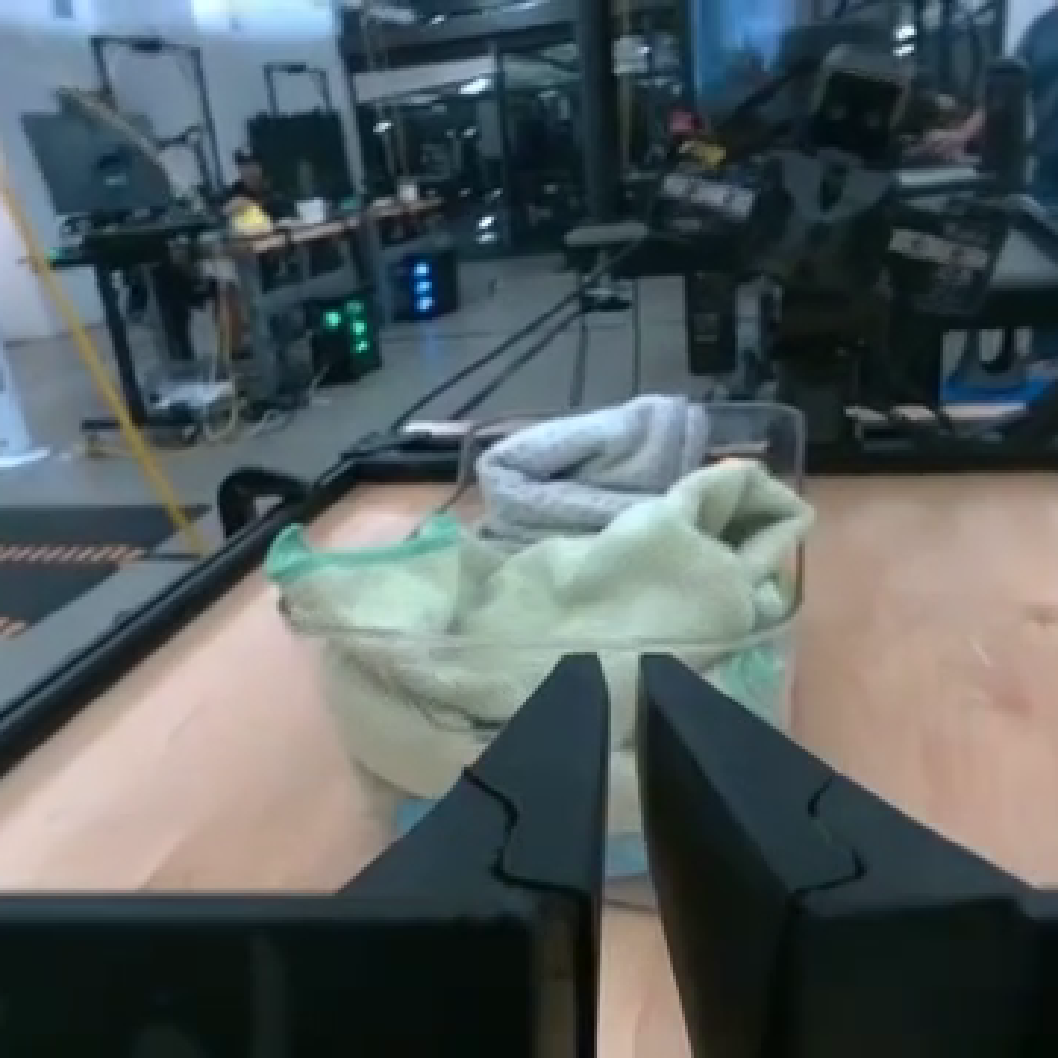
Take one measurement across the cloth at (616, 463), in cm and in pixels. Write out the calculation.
Actual size ~ 9.7 cm
Edge pixels: (484, 499), (705, 440)
Size in the image = sqrt((705 - 484)**2 + (499 - 440)**2) = 229 px
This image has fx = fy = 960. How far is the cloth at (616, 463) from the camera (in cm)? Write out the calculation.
Distance = focal length * actual size / size in the image = 960 * 9.7 / 229 = 40.7 cm
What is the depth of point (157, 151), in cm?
441.9
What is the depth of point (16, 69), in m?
4.57
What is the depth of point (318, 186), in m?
5.15
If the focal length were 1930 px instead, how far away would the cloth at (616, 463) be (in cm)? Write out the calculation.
Distance = focal length * actual size / size in the image = 1930 * 9.7 / 229 = 81.8 cm
